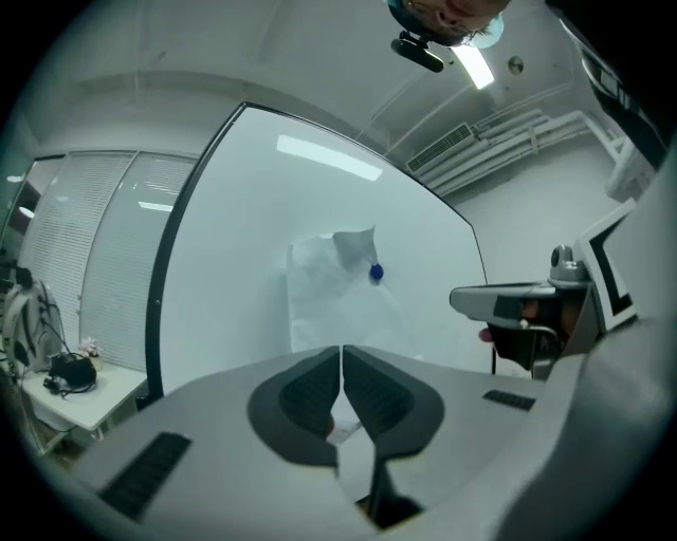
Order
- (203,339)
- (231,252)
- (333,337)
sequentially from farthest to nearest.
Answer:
(333,337), (231,252), (203,339)

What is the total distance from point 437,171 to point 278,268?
90.74 inches

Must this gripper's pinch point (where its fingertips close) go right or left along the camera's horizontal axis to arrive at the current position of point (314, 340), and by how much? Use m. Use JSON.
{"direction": "left", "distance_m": 0.041}

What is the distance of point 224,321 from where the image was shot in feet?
0.519

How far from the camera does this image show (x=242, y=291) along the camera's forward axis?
0.178m

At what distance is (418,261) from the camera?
1.215 feet

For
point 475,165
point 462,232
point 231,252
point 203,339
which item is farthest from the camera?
point 475,165

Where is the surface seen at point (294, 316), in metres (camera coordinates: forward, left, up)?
(0.196, 0.058, -0.060)

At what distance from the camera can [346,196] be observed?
1.015 feet

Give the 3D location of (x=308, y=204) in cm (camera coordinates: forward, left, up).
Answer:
(25.9, 5.4, 11.2)

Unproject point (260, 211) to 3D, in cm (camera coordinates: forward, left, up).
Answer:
(21.5, 11.7, 8.6)

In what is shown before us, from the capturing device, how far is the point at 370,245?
27.9 cm

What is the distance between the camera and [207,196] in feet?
0.588

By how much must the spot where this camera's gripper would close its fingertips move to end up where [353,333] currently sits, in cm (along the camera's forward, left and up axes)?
(12.4, -1.3, -4.4)

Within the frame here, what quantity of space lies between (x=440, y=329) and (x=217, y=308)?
1.500 ft

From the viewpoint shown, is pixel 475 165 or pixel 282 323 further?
pixel 475 165

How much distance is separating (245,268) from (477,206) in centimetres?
268.7

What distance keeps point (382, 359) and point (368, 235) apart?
0.705ft

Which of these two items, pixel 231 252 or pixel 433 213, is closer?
pixel 231 252

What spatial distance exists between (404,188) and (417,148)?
2190mm

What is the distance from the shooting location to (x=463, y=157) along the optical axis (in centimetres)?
136.3

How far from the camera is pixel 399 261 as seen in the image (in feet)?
1.093

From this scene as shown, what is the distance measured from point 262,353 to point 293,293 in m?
0.084

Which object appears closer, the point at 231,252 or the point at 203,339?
the point at 203,339

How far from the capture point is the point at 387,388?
0.214ft

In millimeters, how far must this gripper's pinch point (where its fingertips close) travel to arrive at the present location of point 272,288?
132

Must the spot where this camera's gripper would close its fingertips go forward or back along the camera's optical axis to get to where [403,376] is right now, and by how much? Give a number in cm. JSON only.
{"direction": "back", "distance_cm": 4.6}
